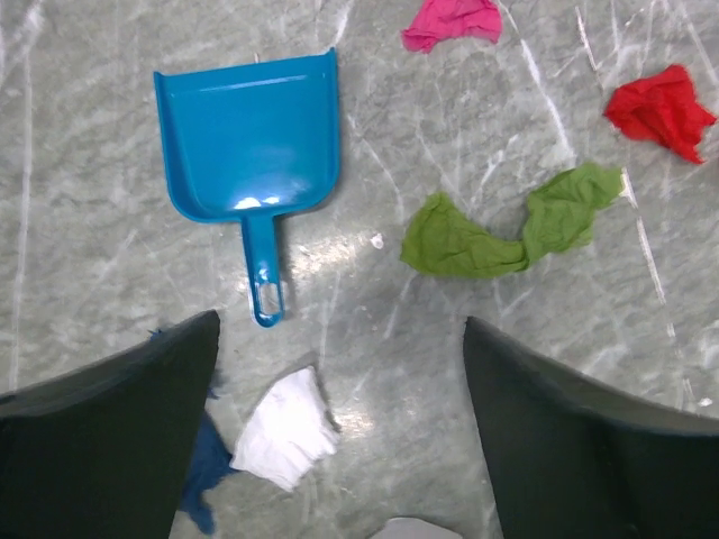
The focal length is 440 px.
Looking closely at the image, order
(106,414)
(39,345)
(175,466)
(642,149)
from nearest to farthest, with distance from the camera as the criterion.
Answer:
(106,414)
(175,466)
(642,149)
(39,345)

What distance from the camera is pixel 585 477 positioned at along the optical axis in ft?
0.226

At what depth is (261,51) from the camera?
1.015 ft

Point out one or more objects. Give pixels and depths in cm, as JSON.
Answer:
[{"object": "blue dustpan", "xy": [249, 140], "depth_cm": 30.9}]

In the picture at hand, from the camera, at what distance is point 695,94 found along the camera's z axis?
0.982 feet

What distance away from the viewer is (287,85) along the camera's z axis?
30.6cm

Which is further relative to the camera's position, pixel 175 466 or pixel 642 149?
pixel 642 149

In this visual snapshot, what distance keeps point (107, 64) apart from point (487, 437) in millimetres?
350

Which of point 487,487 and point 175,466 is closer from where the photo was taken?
point 175,466

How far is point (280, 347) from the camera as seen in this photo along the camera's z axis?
1.038 ft

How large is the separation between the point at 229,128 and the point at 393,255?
0.146m

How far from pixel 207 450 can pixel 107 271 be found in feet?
0.489

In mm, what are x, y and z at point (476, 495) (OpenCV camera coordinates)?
(86, 161, 315)

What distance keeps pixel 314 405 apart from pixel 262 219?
0.429 ft

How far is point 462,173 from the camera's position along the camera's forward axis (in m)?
0.307

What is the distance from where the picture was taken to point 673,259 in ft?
0.997

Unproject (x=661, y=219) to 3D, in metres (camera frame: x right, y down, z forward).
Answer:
(0.211, -0.037, 0.303)

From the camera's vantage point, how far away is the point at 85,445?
3.02 inches
